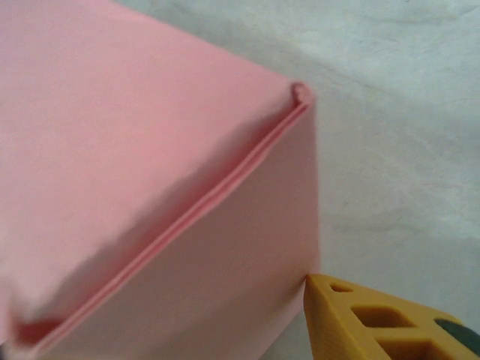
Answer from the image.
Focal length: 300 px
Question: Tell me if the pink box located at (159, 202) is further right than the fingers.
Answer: no

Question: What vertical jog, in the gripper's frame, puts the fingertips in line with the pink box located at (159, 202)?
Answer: Should be 4.3 centimetres up.

